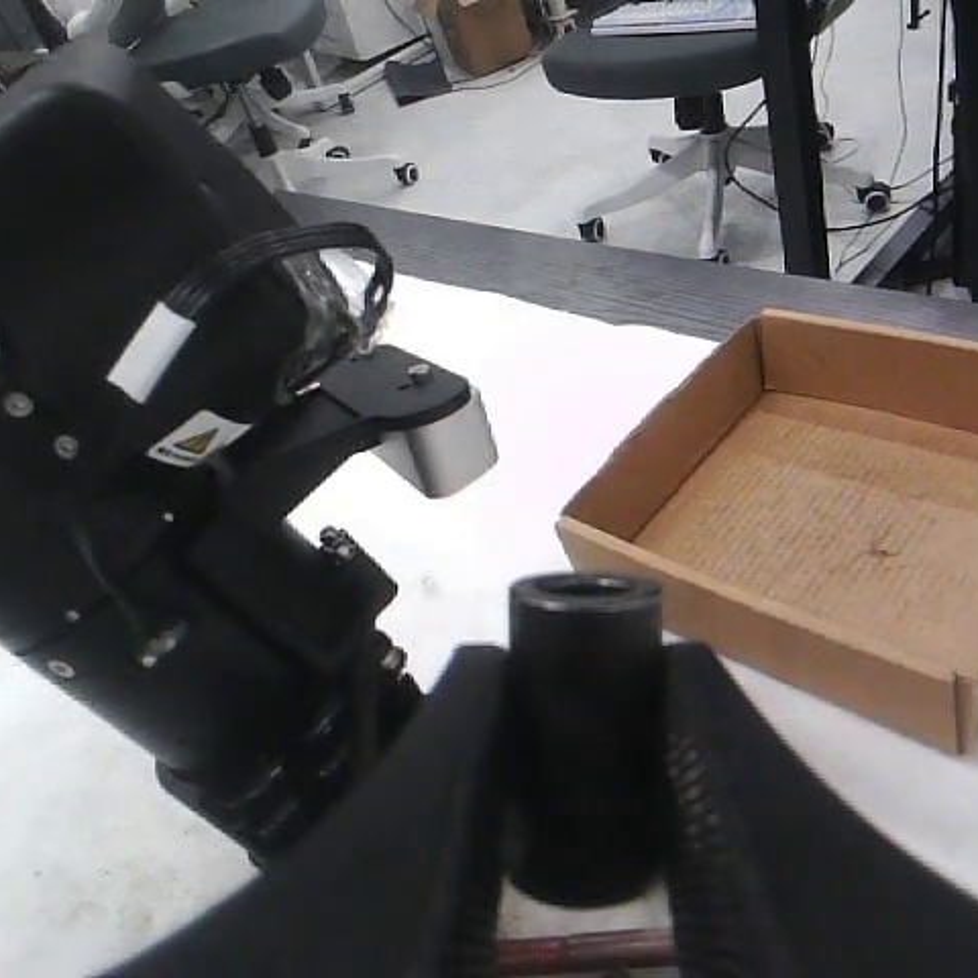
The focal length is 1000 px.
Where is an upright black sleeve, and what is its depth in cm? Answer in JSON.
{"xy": [585, 756], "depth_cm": 10.4}
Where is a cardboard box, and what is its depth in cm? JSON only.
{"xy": [744, 614], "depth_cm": 32.4}
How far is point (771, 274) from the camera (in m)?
0.550
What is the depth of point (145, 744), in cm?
24.2
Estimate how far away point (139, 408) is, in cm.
20.7
